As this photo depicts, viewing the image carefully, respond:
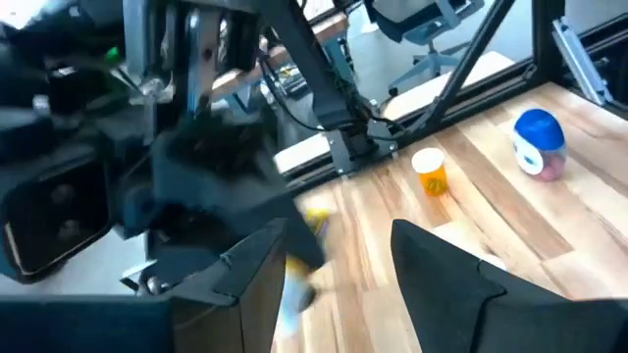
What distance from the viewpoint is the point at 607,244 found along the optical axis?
358 mm

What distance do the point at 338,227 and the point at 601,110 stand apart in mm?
454

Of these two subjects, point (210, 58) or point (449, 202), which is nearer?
point (210, 58)

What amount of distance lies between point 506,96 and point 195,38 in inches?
24.38

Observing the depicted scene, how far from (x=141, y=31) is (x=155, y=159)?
2.12 inches

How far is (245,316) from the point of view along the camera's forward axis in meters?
0.062

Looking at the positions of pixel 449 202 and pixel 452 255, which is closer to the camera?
pixel 452 255

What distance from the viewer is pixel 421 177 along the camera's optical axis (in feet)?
1.610

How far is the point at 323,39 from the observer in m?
1.555

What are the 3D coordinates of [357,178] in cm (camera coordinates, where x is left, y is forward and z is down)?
(-8.2, 62.6, 0.0)

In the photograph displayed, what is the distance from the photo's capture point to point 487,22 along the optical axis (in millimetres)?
506

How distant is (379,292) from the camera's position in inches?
17.35

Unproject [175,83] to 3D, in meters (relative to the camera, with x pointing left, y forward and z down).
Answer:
(0.061, 0.137, -0.041)

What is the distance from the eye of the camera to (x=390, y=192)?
56.3cm

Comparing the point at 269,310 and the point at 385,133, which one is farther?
the point at 385,133

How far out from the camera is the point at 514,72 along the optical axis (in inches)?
23.92

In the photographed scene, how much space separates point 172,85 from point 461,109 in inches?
23.19
